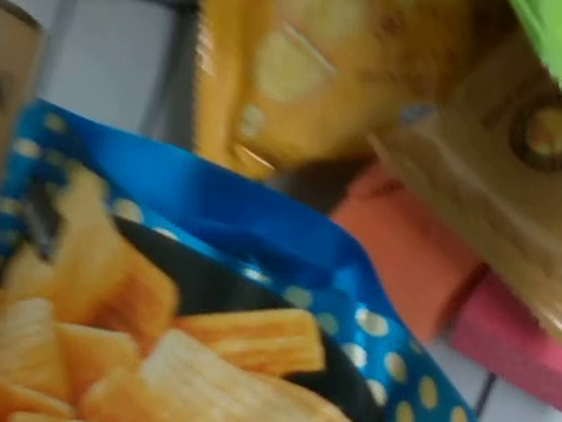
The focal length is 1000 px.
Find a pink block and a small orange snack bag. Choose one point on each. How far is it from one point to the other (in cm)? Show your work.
Pink block: pixel (495, 330), depth ≈ 23.5 cm
Small orange snack bag: pixel (324, 52), depth ≈ 25.9 cm
Gap in the image plane ≈ 8.1 cm
Depth gap = 25.9 - 23.5 = 2.4 cm
Straight-line distance = √(gap in the image plane² + depth gap²) = √(8.1² + 2.4²) = 8.4 cm
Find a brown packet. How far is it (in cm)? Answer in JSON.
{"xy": [504, 161], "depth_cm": 22.3}
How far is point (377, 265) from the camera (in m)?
0.246
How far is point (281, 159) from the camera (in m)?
0.270
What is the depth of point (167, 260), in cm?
21.3
